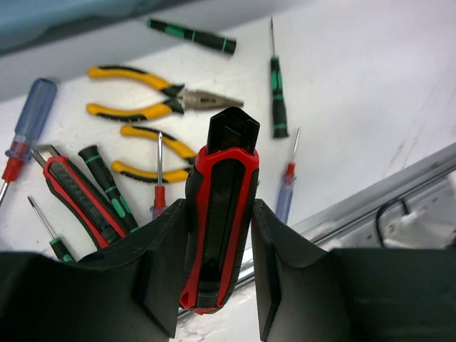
1. Were the blue-handled screwdriver seen at (30, 117) swapped with the black-and-green screwdriver seen at (107, 187), would the blue-handled screwdriver seen at (30, 117) move toward the left side of the frame?
No.
2. If the camera rolled a full turn around its lens axis, which side of the image would the black-and-green screwdriver seen at (107, 187) be on, left or right?
Left.
3. If the photo were rotated a quarter turn counterclockwise, would the blue-handled screwdriver seen at (30, 117) end up nearer the top or bottom?
Bottom.
